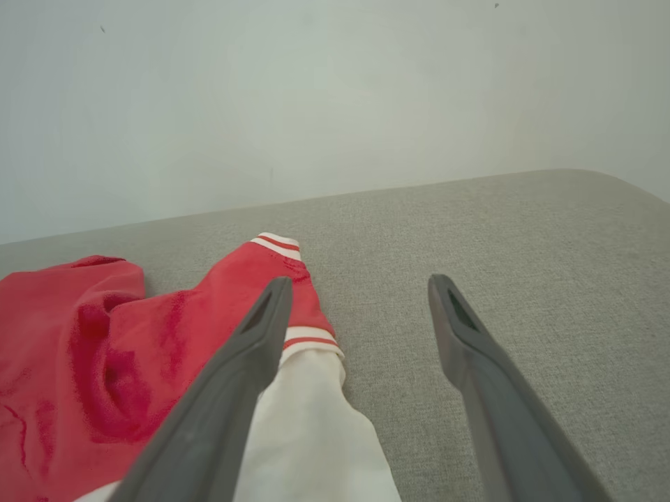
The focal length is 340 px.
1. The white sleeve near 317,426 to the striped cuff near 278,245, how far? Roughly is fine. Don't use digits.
thirteen centimetres
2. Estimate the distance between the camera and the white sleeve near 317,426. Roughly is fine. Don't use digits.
sixteen centimetres
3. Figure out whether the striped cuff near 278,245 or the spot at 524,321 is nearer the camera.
the spot at 524,321
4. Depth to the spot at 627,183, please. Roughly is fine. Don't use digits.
thirty-eight centimetres
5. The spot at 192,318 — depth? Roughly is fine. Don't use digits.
twenty centimetres
